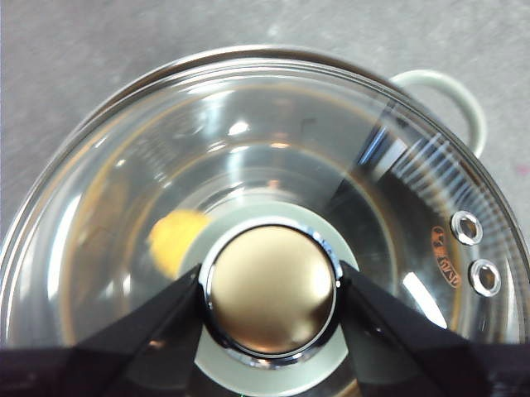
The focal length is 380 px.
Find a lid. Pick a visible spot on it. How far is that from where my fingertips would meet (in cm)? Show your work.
Where the fingertips would meet: at (271, 274), depth ≈ 13.3 cm
Lid: at (363, 173), depth ≈ 18.5 cm
Forward = object depth - fingertip depth = 18.5 - 13.3 = 5.2 cm
Right of the fingertips ≈ 4.5 cm
Down from the fingertips ≈ -4.0 cm
Total distance = √(forward² + right² + down²) = √(5.2² + 4.5² + (-4.0)²) = 8.0 cm
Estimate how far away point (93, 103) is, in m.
0.360
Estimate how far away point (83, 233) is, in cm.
16.2
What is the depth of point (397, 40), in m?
0.387
